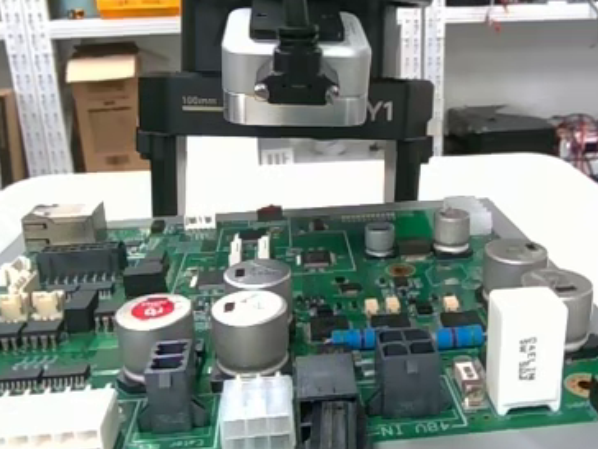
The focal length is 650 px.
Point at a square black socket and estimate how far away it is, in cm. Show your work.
Location: (406, 369)
Opposite edges: (409, 328), (409, 418)
Span in the image = 418 - 328 = 90 px
Physical span ≈ 2.0 cm
Distance from the camera = focal length · physical span / span in the image = 650 · 2.0 / 90 = 14.4 cm
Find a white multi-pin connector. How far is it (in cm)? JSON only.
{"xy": [258, 415], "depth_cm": 13.4}
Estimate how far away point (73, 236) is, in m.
0.231
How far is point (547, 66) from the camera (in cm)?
281.1
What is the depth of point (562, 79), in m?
2.835
